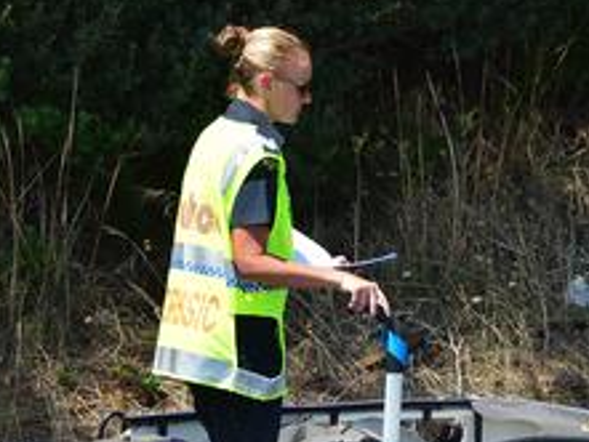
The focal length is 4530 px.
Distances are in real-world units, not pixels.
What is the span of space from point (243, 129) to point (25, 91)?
23.0 ft

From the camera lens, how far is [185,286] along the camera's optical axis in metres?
14.3

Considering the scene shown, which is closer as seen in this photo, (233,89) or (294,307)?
(233,89)

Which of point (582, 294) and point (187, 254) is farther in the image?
point (582, 294)

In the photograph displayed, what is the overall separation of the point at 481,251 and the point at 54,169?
2.15 metres

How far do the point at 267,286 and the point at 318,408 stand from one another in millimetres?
2177

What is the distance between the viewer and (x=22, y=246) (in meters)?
21.2

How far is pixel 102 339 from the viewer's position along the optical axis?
21292mm

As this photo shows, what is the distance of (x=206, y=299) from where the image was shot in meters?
14.1

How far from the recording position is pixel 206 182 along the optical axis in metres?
14.2

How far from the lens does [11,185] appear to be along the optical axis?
2119 centimetres

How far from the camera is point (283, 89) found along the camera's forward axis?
1431 cm

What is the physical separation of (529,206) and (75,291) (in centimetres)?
269

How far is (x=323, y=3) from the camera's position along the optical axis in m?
21.7

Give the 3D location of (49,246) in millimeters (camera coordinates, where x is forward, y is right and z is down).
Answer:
(21302, -1153, 119)

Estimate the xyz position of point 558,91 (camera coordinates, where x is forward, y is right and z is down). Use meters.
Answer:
(23.90, 1.39, -0.68)

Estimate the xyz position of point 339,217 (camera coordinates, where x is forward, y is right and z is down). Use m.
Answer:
(22.82, 0.23, -0.02)

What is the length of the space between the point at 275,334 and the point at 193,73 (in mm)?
6681

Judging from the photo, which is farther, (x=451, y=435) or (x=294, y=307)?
(x=294, y=307)

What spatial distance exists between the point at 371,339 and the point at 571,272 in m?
1.43

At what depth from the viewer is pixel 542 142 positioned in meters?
23.4
